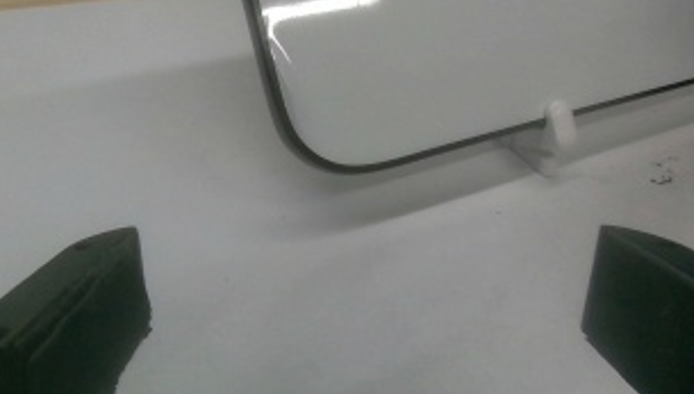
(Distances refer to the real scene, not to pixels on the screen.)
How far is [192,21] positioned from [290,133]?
214mm

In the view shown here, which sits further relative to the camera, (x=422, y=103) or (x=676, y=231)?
(x=676, y=231)

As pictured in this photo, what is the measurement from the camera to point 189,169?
0.778 feet

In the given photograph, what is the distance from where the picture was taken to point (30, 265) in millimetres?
188

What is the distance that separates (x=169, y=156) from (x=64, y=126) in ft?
0.21

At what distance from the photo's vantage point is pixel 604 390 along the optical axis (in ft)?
0.55

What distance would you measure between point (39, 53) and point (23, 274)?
0.604 ft

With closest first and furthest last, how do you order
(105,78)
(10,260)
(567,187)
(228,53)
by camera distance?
(10,260) → (567,187) → (105,78) → (228,53)

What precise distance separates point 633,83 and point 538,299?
0.13m

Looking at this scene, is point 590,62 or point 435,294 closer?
point 435,294

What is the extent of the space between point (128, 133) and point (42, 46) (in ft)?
0.39

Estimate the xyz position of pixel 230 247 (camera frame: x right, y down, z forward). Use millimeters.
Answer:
(-49, 21, 203)

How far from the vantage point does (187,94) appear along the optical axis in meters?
0.28

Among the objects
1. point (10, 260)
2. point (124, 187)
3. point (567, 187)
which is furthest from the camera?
point (567, 187)

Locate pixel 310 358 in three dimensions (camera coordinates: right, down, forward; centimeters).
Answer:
(-1.3, 5.6, 16.9)

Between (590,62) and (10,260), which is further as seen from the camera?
(590,62)

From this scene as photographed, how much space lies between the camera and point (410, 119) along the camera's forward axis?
206 mm

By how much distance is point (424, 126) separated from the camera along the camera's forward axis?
0.684 feet

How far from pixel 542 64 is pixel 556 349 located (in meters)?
0.13

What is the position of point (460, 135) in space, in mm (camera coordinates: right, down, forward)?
(48, -26, 216)

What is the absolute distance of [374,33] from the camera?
0.652ft

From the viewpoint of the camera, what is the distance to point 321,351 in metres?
0.17

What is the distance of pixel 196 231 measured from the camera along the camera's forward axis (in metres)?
0.21
